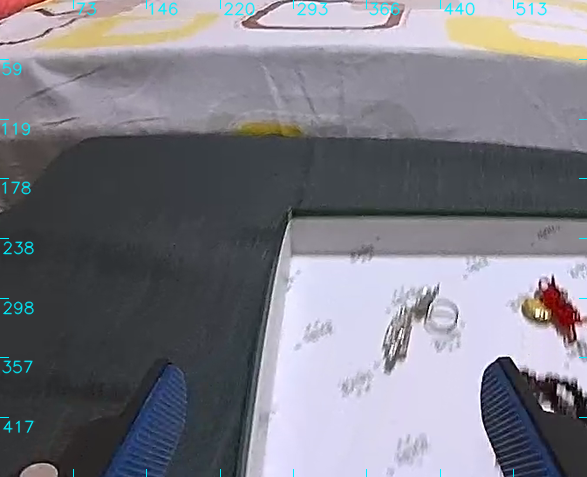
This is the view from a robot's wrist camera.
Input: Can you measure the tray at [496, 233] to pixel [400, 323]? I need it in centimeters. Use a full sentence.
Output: The Euclidean distance from the tray at [496, 233] to pixel [400, 323] measures 10 centimetres.
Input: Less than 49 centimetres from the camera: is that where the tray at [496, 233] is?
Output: yes
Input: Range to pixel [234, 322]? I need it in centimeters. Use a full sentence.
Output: From the look of it, pixel [234, 322] is 31 centimetres from the camera.
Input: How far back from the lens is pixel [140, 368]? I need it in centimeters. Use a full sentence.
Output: The camera sees pixel [140, 368] at a depth of 28 centimetres.
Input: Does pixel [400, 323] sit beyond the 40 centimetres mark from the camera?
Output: no
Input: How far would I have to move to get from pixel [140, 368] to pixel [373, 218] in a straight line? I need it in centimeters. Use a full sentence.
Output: Pixel [140, 368] and pixel [373, 218] sit about 17 centimetres from each other.
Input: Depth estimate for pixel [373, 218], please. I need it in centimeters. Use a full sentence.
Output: The estimated depth of pixel [373, 218] from the camera is 34 centimetres.
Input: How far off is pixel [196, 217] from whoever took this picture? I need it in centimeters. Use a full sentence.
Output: The z-distance from the camera to pixel [196, 217] is 41 centimetres.
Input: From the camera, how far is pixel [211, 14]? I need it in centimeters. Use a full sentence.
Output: In camera coordinates, pixel [211, 14] has a depth of 75 centimetres.
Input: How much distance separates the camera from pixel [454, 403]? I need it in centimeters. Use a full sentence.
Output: The distance between the lens and pixel [454, 403] is 25 centimetres.
